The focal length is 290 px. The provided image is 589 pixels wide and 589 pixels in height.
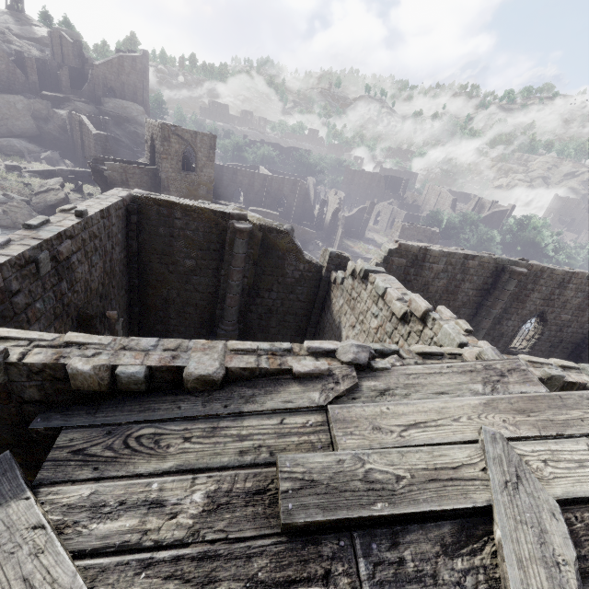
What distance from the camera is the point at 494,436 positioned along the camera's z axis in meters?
3.74

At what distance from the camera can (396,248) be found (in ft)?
47.9

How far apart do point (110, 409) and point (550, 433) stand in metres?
5.94

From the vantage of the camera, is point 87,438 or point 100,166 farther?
point 100,166

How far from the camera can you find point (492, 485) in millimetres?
3289

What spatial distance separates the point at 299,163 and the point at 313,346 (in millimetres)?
83243

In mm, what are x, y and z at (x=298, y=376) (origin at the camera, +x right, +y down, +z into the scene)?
(63, 1250, 4469)

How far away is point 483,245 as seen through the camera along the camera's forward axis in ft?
181

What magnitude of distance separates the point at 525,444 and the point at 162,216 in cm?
1292

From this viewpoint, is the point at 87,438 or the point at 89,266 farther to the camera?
the point at 89,266

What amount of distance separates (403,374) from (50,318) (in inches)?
318

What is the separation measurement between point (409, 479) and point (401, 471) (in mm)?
103

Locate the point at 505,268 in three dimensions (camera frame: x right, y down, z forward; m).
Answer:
(11.49, -1.43, 16.02)

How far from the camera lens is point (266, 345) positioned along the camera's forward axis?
4.76 metres

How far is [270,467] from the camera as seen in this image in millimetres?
3518

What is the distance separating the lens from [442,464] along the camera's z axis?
348 centimetres

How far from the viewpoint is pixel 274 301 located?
1488 cm

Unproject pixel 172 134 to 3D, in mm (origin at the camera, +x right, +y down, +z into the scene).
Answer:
(-12674, -16596, 30609)

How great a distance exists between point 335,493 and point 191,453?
178cm

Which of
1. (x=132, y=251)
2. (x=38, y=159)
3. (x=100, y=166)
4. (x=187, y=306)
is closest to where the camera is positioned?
(x=132, y=251)

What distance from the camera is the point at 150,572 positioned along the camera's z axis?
275cm

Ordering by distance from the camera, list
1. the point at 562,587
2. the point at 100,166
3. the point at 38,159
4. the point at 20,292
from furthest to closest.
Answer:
the point at 38,159 > the point at 100,166 > the point at 20,292 > the point at 562,587

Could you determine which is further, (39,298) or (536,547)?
(39,298)
